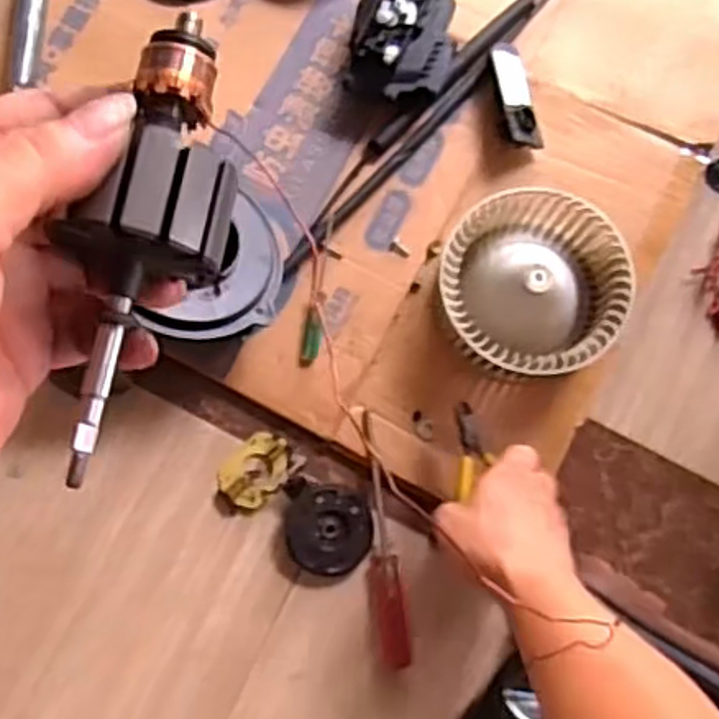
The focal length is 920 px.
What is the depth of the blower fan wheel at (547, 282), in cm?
73.6
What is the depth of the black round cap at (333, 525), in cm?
72.9
